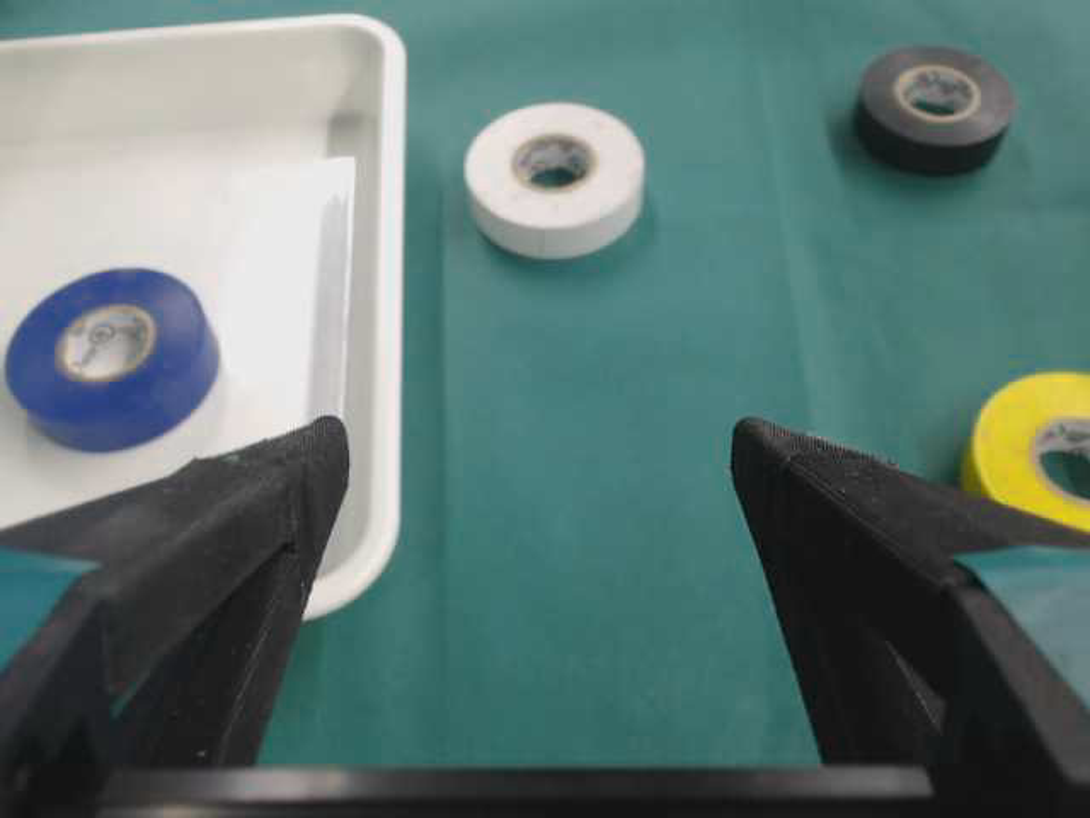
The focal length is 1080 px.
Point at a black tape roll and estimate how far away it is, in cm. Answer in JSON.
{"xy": [937, 106], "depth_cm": 48.0}
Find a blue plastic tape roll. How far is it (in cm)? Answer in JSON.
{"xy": [114, 357], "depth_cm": 41.7}
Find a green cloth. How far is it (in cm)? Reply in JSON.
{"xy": [569, 609], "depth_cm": 36.2}
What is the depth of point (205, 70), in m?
0.49
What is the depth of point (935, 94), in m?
0.48
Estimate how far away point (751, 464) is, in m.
0.15
